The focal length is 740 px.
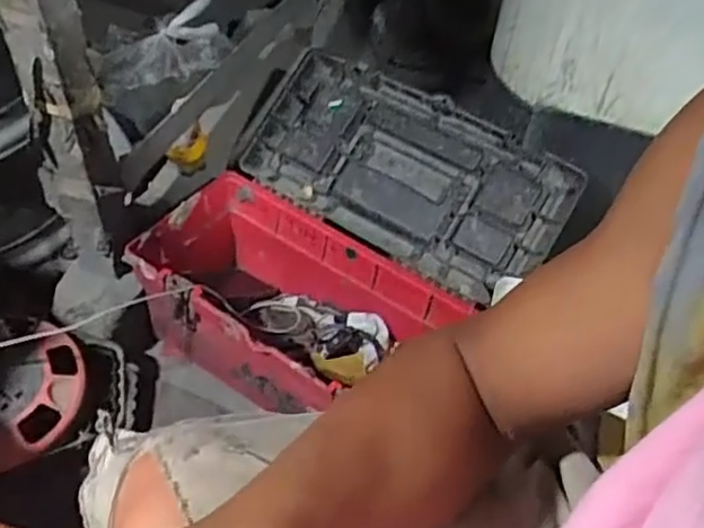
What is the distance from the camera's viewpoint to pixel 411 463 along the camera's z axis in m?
0.343

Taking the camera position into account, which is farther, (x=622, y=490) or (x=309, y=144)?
(x=309, y=144)

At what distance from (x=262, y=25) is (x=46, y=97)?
605 mm

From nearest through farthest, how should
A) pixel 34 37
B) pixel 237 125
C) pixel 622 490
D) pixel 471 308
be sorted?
pixel 622 490 < pixel 34 37 < pixel 471 308 < pixel 237 125

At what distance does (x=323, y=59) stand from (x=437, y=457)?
0.771 meters

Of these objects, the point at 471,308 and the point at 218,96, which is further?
the point at 218,96

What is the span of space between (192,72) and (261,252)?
10.90 inches

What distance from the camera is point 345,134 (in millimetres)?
974

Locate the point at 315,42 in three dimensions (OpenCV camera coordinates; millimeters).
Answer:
(-74, -449, 1492)

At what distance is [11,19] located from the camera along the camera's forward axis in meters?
0.638

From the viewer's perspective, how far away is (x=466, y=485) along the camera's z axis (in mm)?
385

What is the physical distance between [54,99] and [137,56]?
0.340m

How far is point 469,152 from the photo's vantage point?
93.2 centimetres

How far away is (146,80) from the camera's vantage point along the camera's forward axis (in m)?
0.976

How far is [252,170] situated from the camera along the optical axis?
0.990 m

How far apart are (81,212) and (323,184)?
0.306m

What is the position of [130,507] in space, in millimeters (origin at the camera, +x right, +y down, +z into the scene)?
(-110, 121, 367)

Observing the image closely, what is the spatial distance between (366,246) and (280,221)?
0.377ft

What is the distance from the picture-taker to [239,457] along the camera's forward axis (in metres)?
0.375

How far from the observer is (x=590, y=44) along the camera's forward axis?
0.810 metres

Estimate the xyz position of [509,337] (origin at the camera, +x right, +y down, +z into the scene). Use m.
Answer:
(0.083, 0.039, 0.389)

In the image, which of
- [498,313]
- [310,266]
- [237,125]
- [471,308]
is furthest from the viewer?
[237,125]

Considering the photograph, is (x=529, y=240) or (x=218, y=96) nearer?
(x=529, y=240)
